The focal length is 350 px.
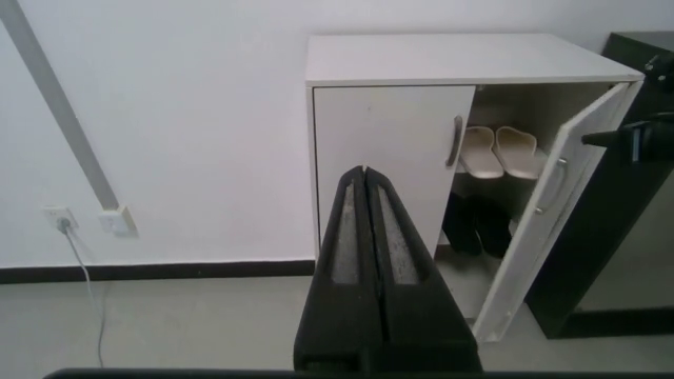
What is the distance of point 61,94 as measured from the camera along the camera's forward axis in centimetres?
75.6

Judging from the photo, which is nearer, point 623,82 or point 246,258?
point 623,82

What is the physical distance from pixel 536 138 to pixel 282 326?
840mm

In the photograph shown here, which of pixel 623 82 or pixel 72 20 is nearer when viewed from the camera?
pixel 623 82

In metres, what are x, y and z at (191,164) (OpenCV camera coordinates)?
(-0.372, -0.075, 0.887)

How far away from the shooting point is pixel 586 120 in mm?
500

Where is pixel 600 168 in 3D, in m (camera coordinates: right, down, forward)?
(0.590, -0.055, 0.752)

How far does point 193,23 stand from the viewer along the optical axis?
0.685 m

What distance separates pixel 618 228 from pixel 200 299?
3.690ft

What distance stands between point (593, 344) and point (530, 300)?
20.1 centimetres

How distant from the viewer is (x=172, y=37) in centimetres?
69.8

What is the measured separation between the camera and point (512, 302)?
0.833 metres

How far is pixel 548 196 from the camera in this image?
0.587 m

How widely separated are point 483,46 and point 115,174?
91.5cm

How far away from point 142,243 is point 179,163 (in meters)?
0.348

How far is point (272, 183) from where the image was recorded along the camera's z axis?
935 millimetres

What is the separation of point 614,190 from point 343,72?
2.134 ft

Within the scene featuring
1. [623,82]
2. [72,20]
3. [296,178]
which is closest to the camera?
[623,82]

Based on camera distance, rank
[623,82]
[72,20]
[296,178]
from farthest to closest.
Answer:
[296,178], [72,20], [623,82]

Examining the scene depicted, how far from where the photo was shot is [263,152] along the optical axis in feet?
2.860

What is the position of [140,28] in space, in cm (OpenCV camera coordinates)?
(-39.1, -33.2, 68.6)

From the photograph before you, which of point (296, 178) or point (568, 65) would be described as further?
point (296, 178)

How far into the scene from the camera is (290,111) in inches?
31.75
